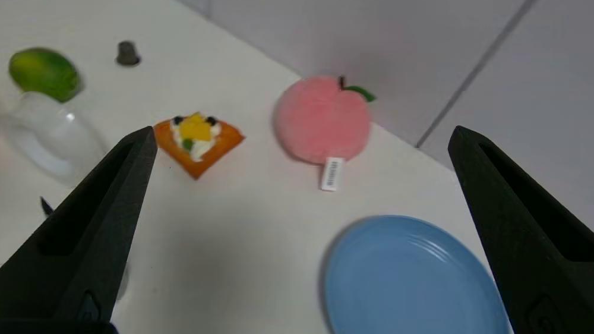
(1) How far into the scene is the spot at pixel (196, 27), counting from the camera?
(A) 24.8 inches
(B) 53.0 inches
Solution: A
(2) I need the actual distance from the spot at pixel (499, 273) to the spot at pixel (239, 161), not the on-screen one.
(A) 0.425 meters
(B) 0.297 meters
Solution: A
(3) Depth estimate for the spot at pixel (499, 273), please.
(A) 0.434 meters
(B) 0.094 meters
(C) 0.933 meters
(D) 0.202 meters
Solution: B
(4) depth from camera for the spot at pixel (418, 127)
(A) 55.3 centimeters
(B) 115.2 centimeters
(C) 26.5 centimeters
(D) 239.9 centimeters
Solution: A
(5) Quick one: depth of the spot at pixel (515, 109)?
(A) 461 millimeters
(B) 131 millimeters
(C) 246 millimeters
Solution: A
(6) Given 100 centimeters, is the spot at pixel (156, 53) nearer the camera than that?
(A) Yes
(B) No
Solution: A
